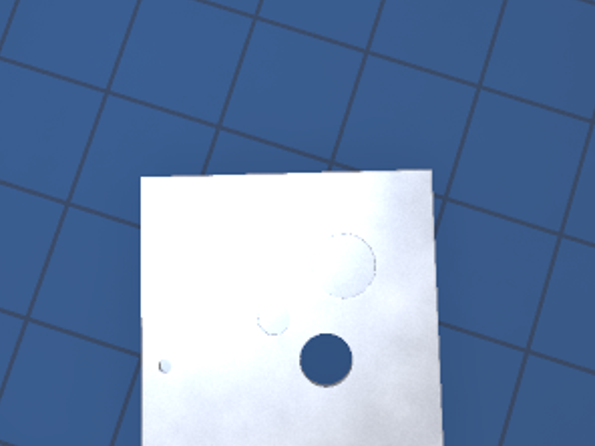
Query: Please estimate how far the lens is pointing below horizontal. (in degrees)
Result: 86
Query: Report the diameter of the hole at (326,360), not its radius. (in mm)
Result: 21
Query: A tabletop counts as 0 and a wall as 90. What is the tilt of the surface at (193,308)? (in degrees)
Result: 0
